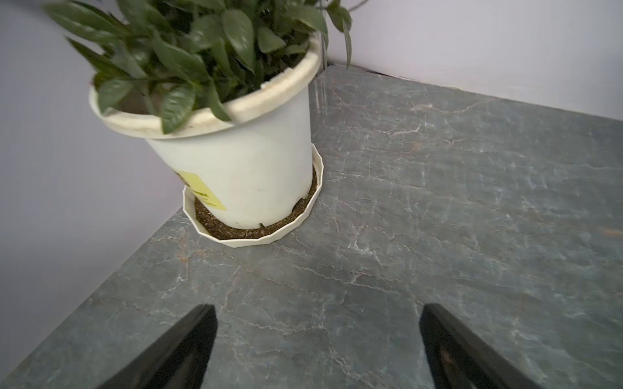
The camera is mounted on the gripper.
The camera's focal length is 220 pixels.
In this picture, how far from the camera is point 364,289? ~195 millimeters
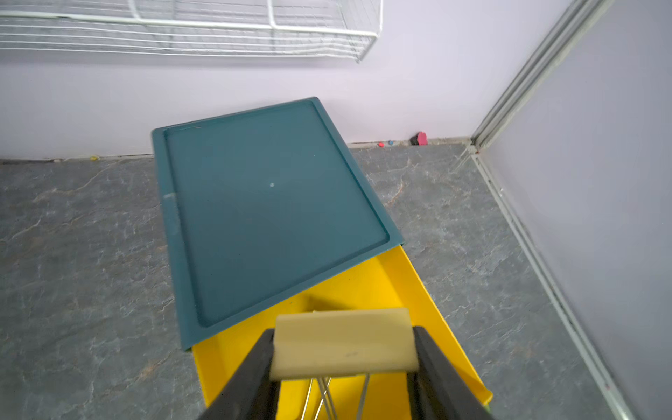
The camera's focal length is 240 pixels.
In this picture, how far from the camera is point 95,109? ~411 millimeters
